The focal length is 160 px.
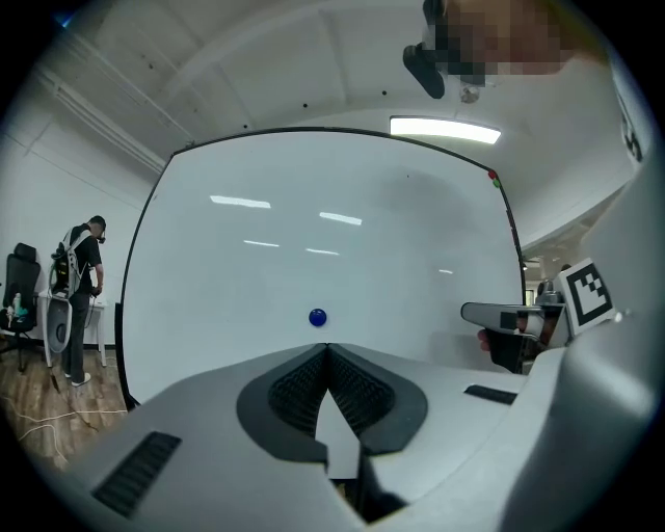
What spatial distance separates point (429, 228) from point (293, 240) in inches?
10.80

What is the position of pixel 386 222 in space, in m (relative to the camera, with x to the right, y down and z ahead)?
(0.103, -0.084, 0.290)

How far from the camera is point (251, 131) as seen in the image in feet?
1.14

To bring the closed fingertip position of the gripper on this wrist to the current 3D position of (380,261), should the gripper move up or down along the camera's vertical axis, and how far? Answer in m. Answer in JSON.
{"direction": "up", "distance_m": 0.062}

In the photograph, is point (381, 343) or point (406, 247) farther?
point (406, 247)

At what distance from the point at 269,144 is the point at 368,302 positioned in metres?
0.45

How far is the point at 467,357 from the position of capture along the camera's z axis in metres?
0.24

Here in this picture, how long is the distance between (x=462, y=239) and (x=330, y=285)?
0.31 metres

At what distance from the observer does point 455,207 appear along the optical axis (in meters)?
0.30

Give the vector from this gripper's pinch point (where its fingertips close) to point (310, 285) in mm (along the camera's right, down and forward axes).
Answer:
(-47, -20, 155)

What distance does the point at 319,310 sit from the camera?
0.840 feet

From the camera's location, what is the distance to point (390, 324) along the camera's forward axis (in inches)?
9.98

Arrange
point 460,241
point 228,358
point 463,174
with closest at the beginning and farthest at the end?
point 228,358
point 460,241
point 463,174

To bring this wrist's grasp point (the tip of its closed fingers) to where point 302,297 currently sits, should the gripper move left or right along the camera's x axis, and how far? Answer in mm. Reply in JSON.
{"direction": "left", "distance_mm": 59}

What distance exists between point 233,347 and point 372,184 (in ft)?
1.40

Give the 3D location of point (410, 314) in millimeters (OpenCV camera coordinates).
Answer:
(140, 87, 257)

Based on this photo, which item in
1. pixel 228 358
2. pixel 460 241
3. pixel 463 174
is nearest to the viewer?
pixel 228 358

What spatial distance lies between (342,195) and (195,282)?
34.9 cm

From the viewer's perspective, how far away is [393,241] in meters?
0.28

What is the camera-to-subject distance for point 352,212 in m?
0.29

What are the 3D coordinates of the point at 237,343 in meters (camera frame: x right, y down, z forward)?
(-0.173, 0.141, 0.242)

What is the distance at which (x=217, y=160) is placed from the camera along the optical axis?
0.32 meters

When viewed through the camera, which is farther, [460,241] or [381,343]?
[460,241]

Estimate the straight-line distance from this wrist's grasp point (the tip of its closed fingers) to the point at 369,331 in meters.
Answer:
0.16

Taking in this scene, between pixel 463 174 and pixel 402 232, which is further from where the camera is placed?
pixel 463 174

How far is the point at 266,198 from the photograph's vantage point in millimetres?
297

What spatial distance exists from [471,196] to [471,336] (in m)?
0.34
